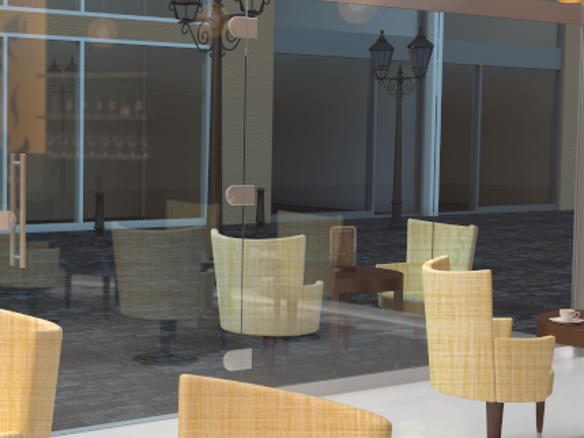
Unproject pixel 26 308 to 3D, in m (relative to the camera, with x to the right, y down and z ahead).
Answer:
(-1.42, 0.48, 6.35)

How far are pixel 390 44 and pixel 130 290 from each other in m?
2.49

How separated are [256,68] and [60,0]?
139 cm

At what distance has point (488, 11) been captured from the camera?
8.53 m

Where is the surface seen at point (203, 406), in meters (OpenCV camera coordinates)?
(-0.24, 0.51, 3.27)

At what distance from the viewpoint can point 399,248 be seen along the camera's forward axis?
26.7 ft

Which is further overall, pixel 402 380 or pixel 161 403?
pixel 402 380

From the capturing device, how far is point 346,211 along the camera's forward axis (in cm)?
781

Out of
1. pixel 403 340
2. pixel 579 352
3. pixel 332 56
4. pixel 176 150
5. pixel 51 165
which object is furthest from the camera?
pixel 579 352

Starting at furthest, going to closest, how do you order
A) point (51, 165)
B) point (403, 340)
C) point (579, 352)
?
point (579, 352), point (403, 340), point (51, 165)

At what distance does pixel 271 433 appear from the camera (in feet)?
10.7

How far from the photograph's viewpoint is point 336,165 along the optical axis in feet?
25.4

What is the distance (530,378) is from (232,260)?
1.95m

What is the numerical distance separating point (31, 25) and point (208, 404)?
355cm

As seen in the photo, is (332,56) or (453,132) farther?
(453,132)

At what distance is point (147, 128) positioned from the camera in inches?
267

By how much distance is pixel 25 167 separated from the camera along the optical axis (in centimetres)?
622

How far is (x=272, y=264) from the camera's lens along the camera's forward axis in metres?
7.45

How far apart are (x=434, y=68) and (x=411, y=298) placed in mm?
1554

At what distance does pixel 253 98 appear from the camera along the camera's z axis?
7265mm

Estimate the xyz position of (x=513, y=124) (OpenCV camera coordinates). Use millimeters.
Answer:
(1566, -674, 8805)

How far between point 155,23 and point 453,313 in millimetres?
2303

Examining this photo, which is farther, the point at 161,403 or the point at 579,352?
the point at 579,352
